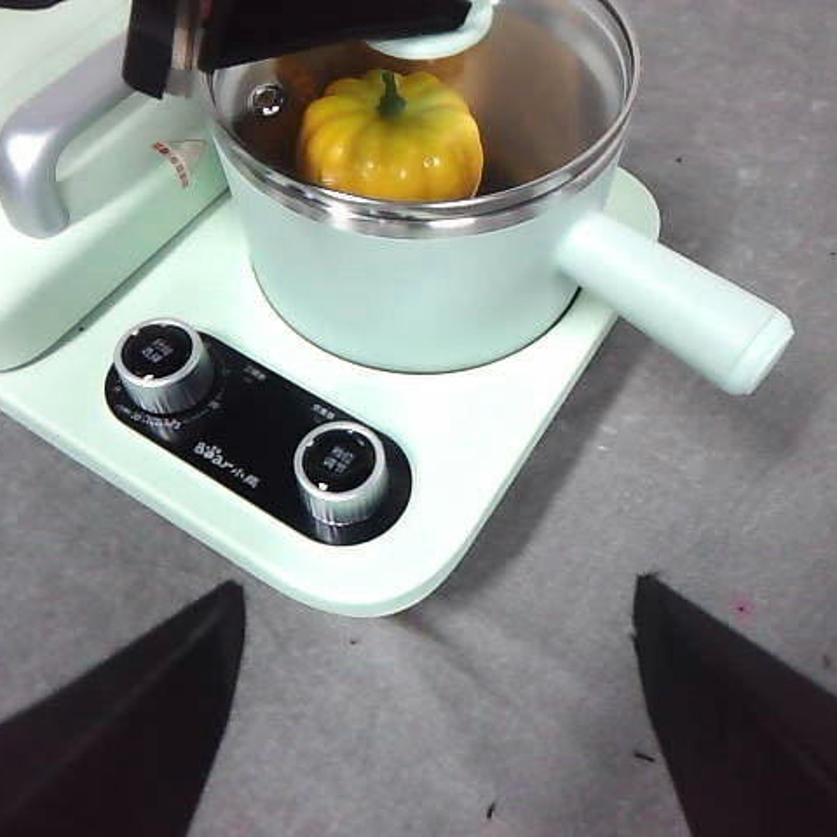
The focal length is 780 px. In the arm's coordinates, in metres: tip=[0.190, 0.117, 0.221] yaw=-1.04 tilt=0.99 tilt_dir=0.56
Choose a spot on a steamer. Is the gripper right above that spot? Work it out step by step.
Steamer: pixel (440, 262)
Going straight down, the gripper lands at: (452, 816)
Offset right in the picture ≈ -0.002 m
Offset up in the picture ≈ 0.150 m
Picture right, in the arm's axes = (cos(yaw), sin(yaw)) = (cos(-1.04), sin(-1.04)) = (0.506, -0.862)
Picture up, in the arm's axes = (-sin(yaw), cos(yaw)) = (0.862, 0.506)
Move = offset right · picture right + offset up · picture up = -0.002 · (0.506, -0.862) + 0.150 · (0.862, 0.506) = (0.128, 0.078) m
Target = tip + move = (0.190, 0.117) + (0.128, 0.078) = (0.318, 0.195) m
Distance to move = √(0.128² + 0.078²) = 0.150 m
Lined up (within 0.02 m)? 0.150 ≥ 0.02, so no
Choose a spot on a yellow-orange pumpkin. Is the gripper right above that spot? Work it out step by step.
Yellow-orange pumpkin: pixel (389, 143)
Going straight down, the gripper lands at: (452, 816)
Offset right in the picture ≈ -0.024 m
Offset up in the picture ≈ 0.230 m
Picture right, in the arm's axes = (cos(yaw), sin(yaw)) = (cos(-1.04), sin(-1.04)) = (0.506, -0.862)
Picture up, in the arm's axes = (-sin(yaw), cos(yaw)) = (0.862, 0.506)
Move = offset right · picture right + offset up · picture up = -0.024 · (0.506, -0.862) + 0.230 · (0.862, 0.506) = (0.186, 0.137) m
Target = tip + move = (0.190, 0.117) + (0.186, 0.137) = (0.376, 0.254) m
Distance to move = √(0.186² + 0.137²) = 0.231 m
Lined up (within 0.02 m)? 0.231 ≥ 0.02, so no
